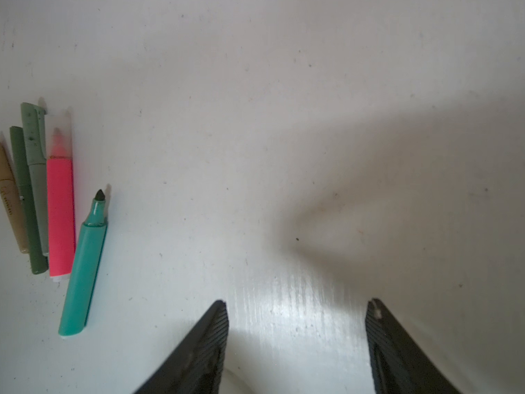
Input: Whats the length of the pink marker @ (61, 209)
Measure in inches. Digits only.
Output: 5.3
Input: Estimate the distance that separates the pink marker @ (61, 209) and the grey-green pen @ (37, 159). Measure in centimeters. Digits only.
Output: 6.2
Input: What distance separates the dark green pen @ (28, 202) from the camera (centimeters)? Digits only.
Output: 22.3
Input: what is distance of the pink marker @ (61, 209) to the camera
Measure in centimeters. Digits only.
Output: 19.6
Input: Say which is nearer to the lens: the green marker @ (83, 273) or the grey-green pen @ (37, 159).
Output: green marker
